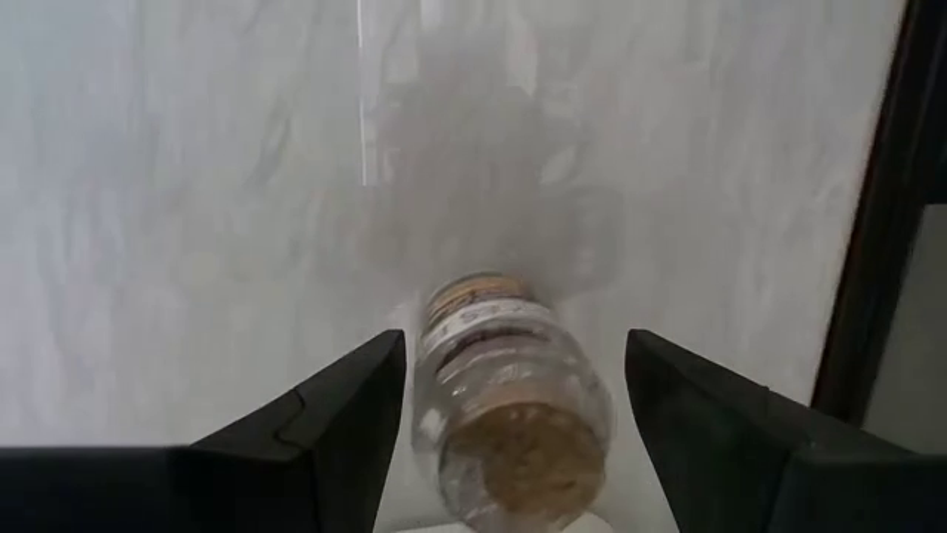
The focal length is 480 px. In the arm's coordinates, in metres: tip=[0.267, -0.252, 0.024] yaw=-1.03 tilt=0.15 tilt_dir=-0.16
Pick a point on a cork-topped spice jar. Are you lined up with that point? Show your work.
Cork-topped spice jar: pixel (509, 407)
Going straight down, the gripper lands at: (521, 354)
Offset right in the image ≈ -0.008 m
Offset up in the image ≈ 0.004 m
Image right, in the arm's axes = (cos(yaw), sin(yaw)) = (cos(-1.03), sin(-1.03)) = (0.515, -0.857)
Image up, in the arm's axes = (-sin(yaw), cos(yaw)) = (0.857, 0.515)
Move = offset right · image right + offset up · image up = -0.008 · (0.515, -0.857) + 0.004 · (0.857, 0.515) = (-0.001, 0.009) m
Target = tip + move = (0.267, -0.252) + (-0.001, 0.009) = (0.266, -0.243) m
Length of the move = √((-0.001)² + 0.009²) = 0.009 m
Lined up (within 0.02 m)? 0.009 < 0.02, so yes
